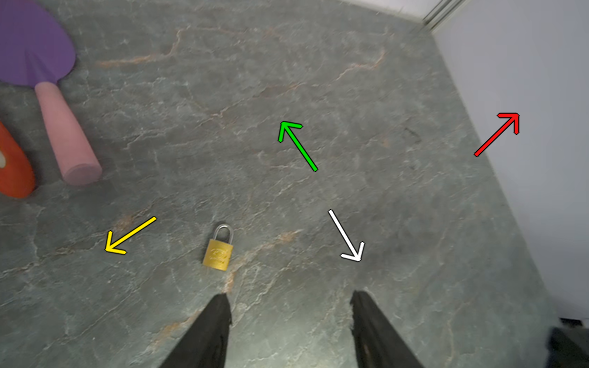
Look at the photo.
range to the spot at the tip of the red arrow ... 518 millimetres
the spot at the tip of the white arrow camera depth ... 321 millimetres
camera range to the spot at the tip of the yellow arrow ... 210 millimetres
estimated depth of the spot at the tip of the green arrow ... 330 millimetres
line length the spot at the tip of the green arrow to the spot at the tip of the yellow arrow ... 237 millimetres
